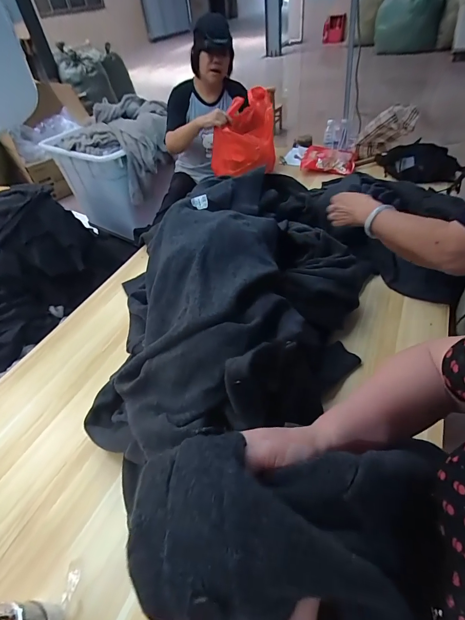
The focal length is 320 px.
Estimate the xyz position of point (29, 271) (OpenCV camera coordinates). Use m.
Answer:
(-1.064, -0.203, 1.701)

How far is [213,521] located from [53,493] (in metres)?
0.60

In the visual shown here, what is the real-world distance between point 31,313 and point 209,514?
6.252ft

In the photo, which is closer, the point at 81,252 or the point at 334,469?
the point at 334,469

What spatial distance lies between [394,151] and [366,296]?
2.579 ft

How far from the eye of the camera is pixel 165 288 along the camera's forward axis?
2.259 feet

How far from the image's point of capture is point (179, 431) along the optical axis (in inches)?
20.63

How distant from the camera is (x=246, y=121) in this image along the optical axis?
53.09 inches

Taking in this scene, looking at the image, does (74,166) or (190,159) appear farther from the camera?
(74,166)

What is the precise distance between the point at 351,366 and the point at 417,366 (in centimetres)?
41.8

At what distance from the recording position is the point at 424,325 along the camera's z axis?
32.06 inches

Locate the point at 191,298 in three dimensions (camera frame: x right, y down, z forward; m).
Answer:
(-0.079, -0.022, 0.618)

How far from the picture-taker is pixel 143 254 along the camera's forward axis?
1.14m

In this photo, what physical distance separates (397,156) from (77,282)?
1661 mm

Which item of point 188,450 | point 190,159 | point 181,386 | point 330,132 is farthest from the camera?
point 330,132

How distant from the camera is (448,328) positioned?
0.78 m

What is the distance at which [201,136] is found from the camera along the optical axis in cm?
153.2

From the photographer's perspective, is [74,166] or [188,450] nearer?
[188,450]

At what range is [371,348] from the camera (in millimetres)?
797

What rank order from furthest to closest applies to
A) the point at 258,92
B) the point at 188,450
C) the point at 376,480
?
the point at 258,92 > the point at 376,480 > the point at 188,450

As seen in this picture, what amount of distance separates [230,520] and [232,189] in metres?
0.84

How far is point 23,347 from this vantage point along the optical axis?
1.70 metres

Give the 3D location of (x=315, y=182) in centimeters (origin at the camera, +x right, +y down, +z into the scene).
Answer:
(37.0, -56.5, 143.9)
